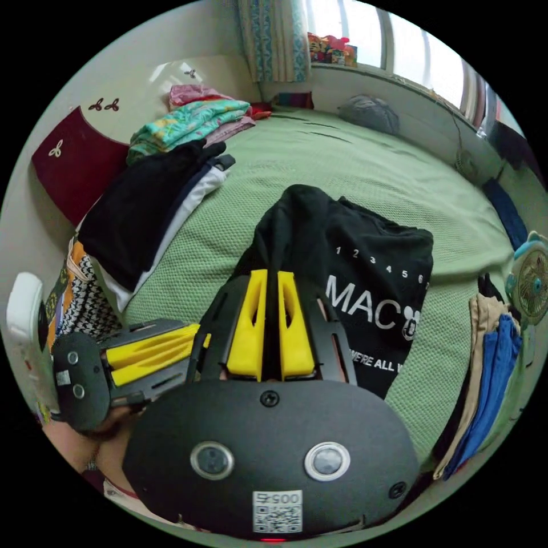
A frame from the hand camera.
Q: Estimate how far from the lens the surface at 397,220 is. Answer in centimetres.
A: about 26.5 cm
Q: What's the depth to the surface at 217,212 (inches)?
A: about 11.5 in
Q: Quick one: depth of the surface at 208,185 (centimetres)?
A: about 29.5 cm
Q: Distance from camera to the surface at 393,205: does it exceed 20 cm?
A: yes
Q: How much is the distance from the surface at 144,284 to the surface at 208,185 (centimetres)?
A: about 24.7 cm
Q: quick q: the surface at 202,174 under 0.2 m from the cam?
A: no
